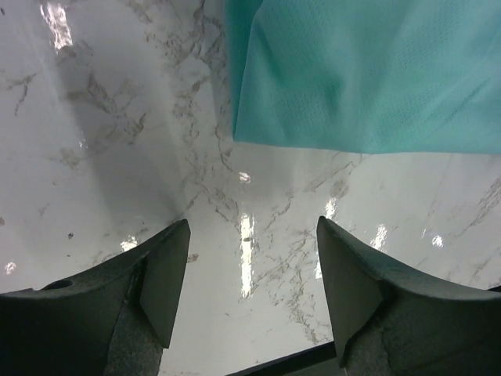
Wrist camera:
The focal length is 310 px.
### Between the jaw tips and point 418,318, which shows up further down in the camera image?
Point 418,318.

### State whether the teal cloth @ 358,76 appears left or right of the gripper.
Right.

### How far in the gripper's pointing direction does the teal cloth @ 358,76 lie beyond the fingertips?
2.9 centimetres.

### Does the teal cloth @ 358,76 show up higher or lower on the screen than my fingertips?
Higher.

